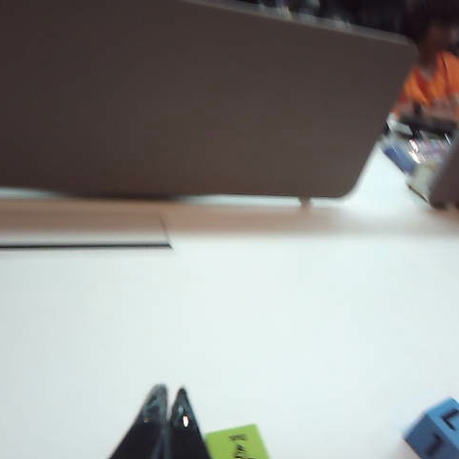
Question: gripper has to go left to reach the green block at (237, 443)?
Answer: No.

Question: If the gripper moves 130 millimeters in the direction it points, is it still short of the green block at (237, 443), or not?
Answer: Yes.

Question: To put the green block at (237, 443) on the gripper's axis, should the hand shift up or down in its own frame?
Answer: Down.

